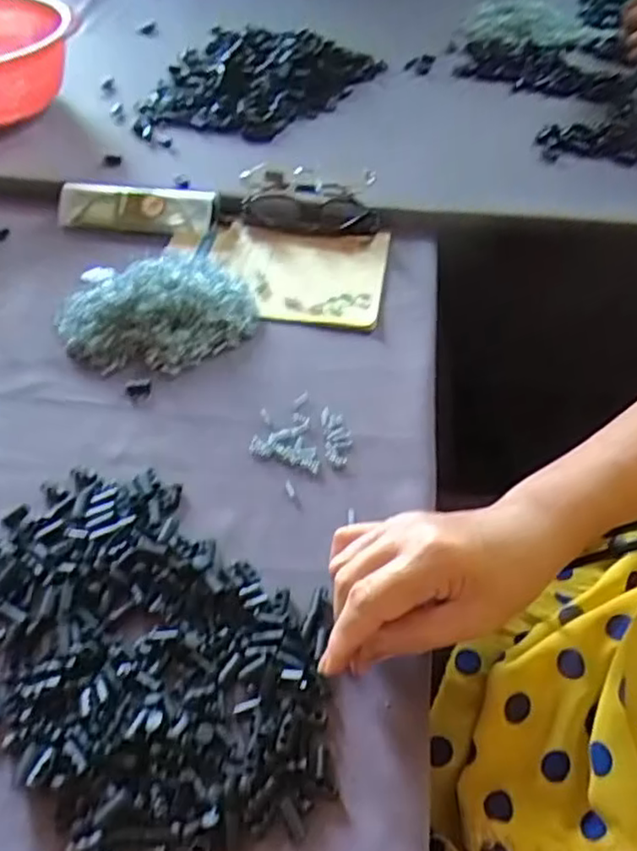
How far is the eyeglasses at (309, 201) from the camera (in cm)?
63.6
